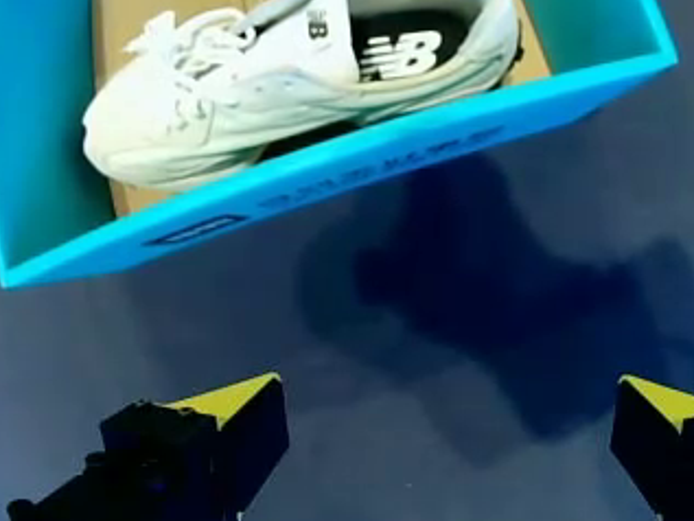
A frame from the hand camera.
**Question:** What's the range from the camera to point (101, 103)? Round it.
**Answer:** Roughly 26 centimeters

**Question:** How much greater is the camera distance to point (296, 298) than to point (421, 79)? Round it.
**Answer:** Roughly 11 centimeters

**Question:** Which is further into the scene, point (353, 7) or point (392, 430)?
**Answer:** Point (392, 430)

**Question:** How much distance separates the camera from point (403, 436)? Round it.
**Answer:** Roughly 33 centimeters

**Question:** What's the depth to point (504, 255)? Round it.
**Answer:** Roughly 32 centimeters

